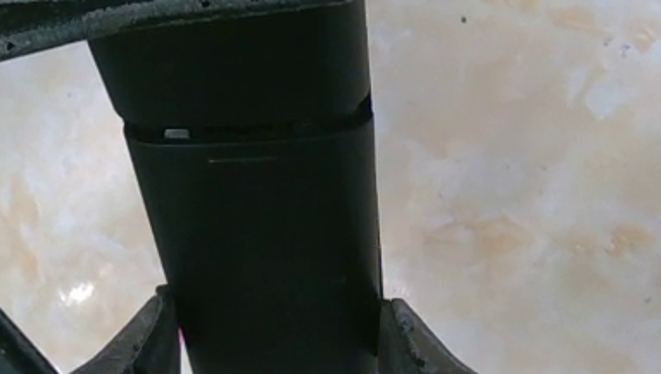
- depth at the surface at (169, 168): 5 inches
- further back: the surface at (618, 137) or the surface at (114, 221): The surface at (114, 221)
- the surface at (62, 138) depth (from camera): 14 inches
